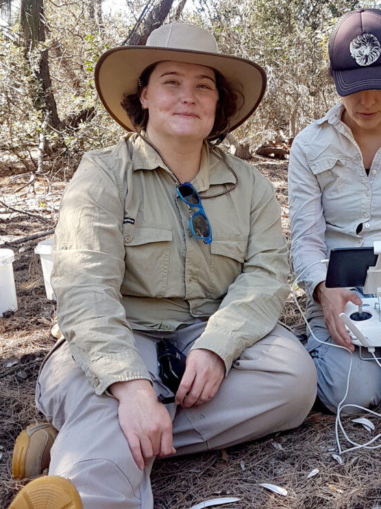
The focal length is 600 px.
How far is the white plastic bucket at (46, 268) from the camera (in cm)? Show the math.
Endpoints: (47, 238), (48, 299)
Physical size ≈ 34.3 cm
Apparent size = sqrt((48 - 47)^2 + (299 - 238)^2) = 61 px
Distance from the camera = focal length * physical size / apparent size = 600 * 34.3 / 61 = 337.4 cm
